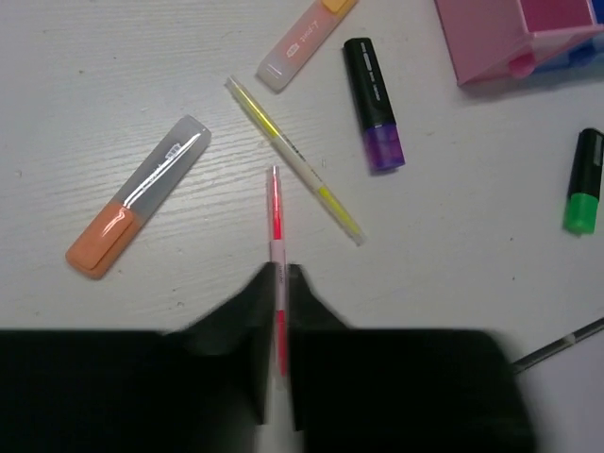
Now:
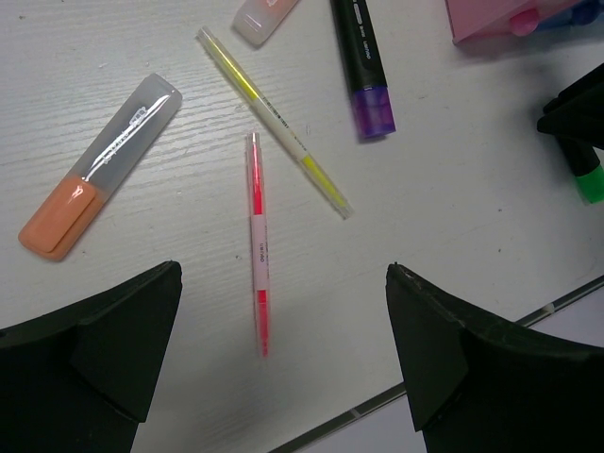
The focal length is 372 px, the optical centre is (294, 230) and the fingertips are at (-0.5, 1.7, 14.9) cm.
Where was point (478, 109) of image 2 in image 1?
[484, 144]
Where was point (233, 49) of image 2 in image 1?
[257, 94]
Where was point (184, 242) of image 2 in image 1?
[209, 264]
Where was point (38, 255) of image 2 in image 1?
[81, 272]
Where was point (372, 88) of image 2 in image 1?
[382, 126]
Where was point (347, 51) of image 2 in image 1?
[359, 94]
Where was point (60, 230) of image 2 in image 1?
[102, 250]
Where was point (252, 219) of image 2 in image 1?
[272, 244]
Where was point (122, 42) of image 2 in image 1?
[161, 90]
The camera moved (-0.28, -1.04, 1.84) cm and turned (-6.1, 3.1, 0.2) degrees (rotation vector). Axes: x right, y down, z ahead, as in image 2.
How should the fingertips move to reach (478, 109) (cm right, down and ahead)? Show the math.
Same point in image 1: (484, 144)
Lens distortion: small
With the camera's turn undone = (484, 144) rotated by (6.1, -3.1, -0.2) degrees = (464, 103)
Disparity in x = 464 − 478 = -14 px
Pixels from centre = 464 − 294 = 170 px
Depth = (focal length × move right − pixels from centre × move ahead) / disparity = (372 × (-0.28) − 170 × 1.84) / (-14) = (-104.16 − 312.8) / (-14) = -416.96 / (-14) = 29.8 cm
Right of the camera ≈ 14.9 cm
Down from the camera ≈ -9.7 cm
From the fingertips = (right, down, depth) − fingertips = (14.9, -9.7, 29.8) − (-0.5, 1.7, 14.9) = (15.4, -11.4, 14.9) cm
Would closing now pinch that exact spot? no
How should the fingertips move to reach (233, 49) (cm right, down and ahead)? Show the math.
Same point in image 1: (257, 94)
Lens distortion: small
With the camera's turn undone = (257, 94) rotated by (6.1, -3.1, -0.2) degrees = (234, 46)
Disparity in y = 46 − 49 = -3 px, too small to triangulate
Estimated depth ≈ 23.5 cm
Right of the camera = (x − centre x) × depth / focal length = (233 − 294) × 23.5 / 372 = -3.9 cm
Down from the camera = (y − centre y) × depth / focal length = (49 − 230) × 23.5 / 372 = -11.4 cm
From the fingertips = (right, down, depth) − fingertips = (-3.9, -11.4, 23.5) − (-0.5, 1.7, 14.9) = (-3.4, -13.1, 8.6) cm
Would closing now pinch that exact spot? no
